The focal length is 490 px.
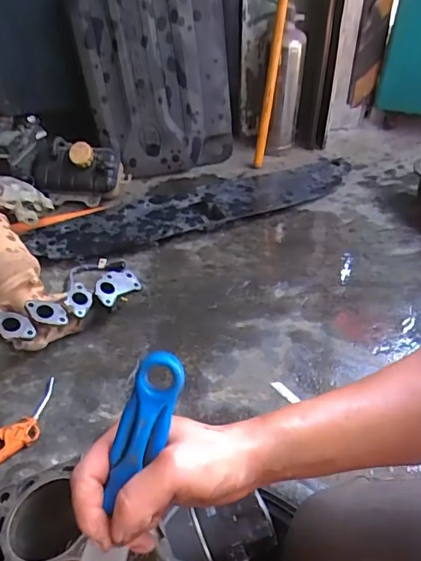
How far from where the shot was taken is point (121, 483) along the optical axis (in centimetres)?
27.9

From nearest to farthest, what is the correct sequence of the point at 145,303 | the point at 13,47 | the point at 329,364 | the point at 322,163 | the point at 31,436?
1. the point at 31,436
2. the point at 329,364
3. the point at 145,303
4. the point at 13,47
5. the point at 322,163

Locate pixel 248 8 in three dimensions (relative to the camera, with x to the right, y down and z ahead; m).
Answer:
(0.104, -0.749, 1.519)

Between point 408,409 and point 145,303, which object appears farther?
point 145,303

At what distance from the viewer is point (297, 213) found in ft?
4.61

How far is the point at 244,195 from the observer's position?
4.728 ft

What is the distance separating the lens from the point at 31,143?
1.49 meters

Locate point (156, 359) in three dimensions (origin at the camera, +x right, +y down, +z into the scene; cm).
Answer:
(-3.1, 4.6, 28.1)

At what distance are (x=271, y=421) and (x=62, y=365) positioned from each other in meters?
0.73

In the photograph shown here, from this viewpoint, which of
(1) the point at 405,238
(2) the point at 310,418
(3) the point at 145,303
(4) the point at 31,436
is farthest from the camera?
(1) the point at 405,238

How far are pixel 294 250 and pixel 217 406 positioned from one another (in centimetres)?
52.5

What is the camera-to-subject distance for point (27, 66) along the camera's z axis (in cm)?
150.3

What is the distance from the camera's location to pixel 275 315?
107.4 cm

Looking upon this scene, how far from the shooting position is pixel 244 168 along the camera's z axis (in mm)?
1631

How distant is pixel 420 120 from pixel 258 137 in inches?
21.03

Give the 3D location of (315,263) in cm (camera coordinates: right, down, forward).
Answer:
(25.2, -3.6, 121.5)

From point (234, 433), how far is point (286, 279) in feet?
2.92

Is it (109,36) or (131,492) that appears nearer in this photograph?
(131,492)

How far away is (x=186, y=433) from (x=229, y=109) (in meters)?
1.40

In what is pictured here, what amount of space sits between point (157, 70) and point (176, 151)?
0.22 metres

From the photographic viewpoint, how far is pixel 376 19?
1.68 meters

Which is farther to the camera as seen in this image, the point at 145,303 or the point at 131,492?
the point at 145,303

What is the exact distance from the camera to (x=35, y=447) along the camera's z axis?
82.4cm
